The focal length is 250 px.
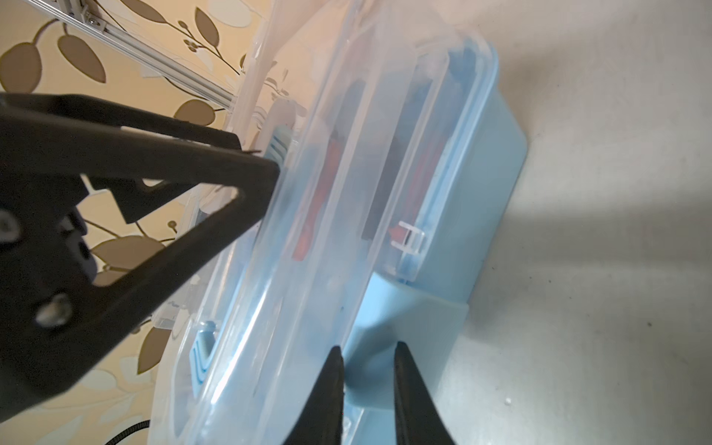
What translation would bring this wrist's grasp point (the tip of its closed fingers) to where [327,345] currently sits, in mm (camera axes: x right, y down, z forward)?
(-13, -3, 7)

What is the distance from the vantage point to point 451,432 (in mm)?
141

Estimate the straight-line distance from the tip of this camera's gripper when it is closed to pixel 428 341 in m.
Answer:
0.031

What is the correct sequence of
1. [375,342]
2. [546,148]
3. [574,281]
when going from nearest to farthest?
[375,342]
[574,281]
[546,148]

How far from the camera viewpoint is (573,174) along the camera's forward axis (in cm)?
12.6

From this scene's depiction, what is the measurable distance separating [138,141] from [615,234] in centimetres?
18.9

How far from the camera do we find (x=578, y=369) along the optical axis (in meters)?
0.109

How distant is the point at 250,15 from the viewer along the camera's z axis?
19.28 inches

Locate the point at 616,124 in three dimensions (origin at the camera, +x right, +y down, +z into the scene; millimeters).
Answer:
(122, -42, 117)

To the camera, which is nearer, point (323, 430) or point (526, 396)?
point (323, 430)

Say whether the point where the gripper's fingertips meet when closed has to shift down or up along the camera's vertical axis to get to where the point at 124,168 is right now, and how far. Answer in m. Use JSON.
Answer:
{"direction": "up", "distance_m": 0.066}

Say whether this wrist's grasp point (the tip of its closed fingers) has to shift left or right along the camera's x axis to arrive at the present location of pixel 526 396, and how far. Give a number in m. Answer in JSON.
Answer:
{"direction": "right", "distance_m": 0.081}

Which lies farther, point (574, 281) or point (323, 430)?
point (574, 281)

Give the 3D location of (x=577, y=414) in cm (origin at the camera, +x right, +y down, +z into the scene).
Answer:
(9.4, 7.8, 10.6)

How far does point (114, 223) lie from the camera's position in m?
0.549

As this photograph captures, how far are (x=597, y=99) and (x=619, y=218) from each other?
0.190ft

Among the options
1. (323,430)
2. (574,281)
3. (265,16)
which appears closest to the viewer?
(323,430)

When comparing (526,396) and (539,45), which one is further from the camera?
(539,45)

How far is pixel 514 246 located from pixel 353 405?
113 millimetres

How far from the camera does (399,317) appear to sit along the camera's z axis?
93 mm

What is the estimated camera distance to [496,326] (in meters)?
0.138

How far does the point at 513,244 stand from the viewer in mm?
141

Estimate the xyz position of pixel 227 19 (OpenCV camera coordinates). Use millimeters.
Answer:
(-266, -381, 508)

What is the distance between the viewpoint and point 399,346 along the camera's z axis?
9.3 cm

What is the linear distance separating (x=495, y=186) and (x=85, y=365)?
18.3 centimetres

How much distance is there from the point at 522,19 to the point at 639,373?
0.648ft

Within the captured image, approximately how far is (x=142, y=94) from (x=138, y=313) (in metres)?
0.743
